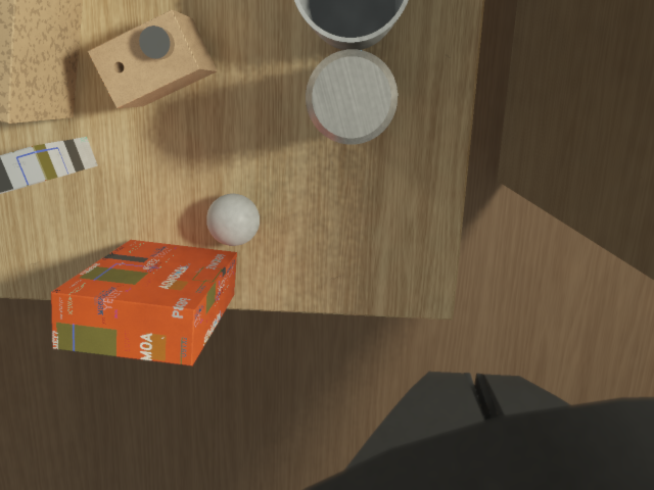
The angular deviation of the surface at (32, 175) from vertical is 90 deg.
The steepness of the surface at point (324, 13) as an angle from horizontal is 0 deg.
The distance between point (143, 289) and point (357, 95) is 7.6in.
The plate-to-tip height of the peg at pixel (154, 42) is 0.4in.
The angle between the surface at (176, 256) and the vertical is 0 deg.
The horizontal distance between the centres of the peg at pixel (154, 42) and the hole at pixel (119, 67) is 1.4in.
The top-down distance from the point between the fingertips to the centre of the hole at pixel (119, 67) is 8.0in.
